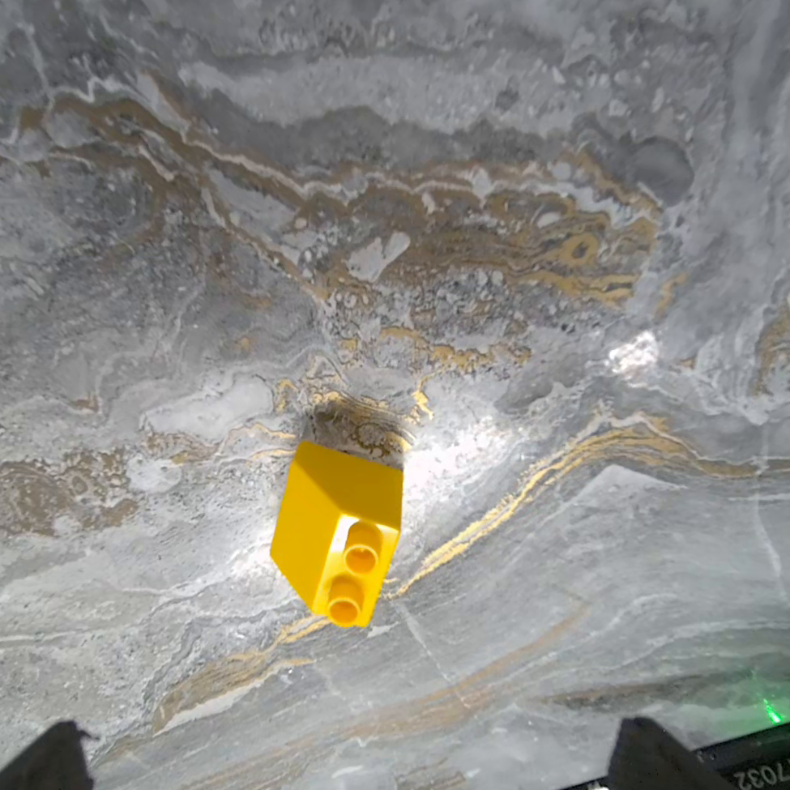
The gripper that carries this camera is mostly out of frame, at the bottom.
<question>Does the extended centerline of the gripper come within 27 millimetres of the yellow lego brick seen at (342, 509)? Yes or no?</question>
<answer>yes</answer>
<question>how far do I still have to push forward to be even with the yellow lego brick seen at (342, 509)
Tell me briefly.</question>
<answer>About 52 millimetres along the axis.</answer>
